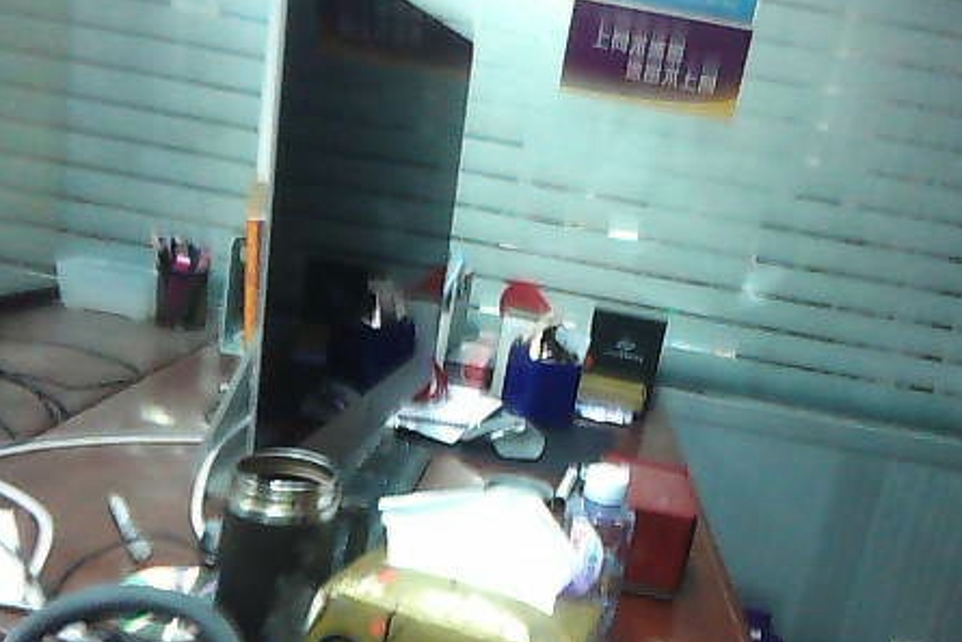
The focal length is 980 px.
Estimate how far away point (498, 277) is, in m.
1.760
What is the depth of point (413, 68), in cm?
100.6
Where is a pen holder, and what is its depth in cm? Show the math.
Pixel: (182, 292)
Opposite edges: (180, 327), (183, 273)
Size in pixels = √((183 - 180)² + (327 - 273)²) = 54 px
Real size ≈ 9.1 cm
Depth = focal length × real size / size in pixels = 980 × 9.1 / 54 = 165.1 cm
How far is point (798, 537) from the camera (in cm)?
185.9
